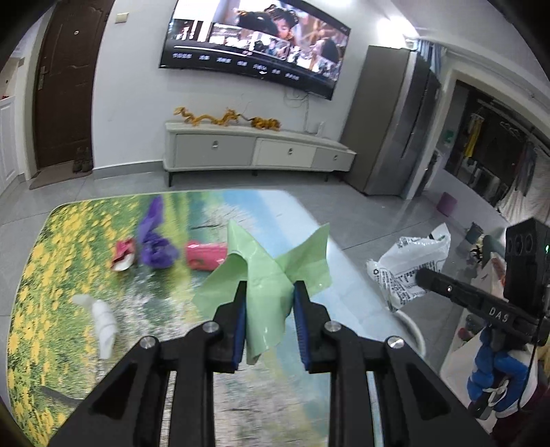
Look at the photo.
The real-world distance between the spot at (403, 192) and the pink packet at (206, 255) is approximately 298.3 cm.
Seen from the camera, the spot at (403, 192) lies further off than the crumpled purple bag at (154, 244) by about 224.6 cm.
Between the pink packet at (206, 255) and the spot at (250, 232), the one that comes first in depth is the pink packet at (206, 255).
The white paper wad at (102, 321) is at a depth of 15.0 cm.
